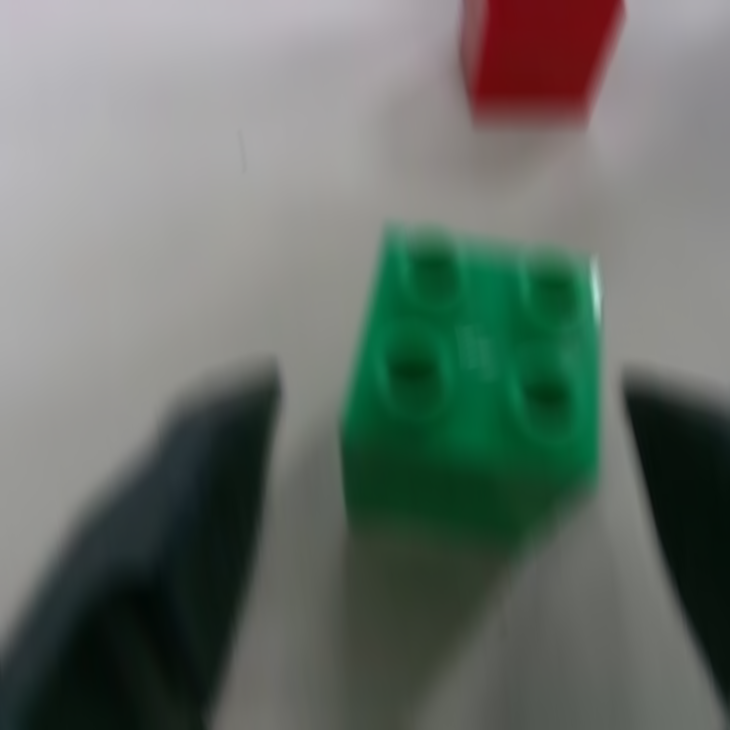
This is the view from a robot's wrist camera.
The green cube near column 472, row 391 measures 0.03 meters across.
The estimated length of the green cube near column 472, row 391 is 0.05 meters.
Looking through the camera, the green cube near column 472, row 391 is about 0.08 meters away.
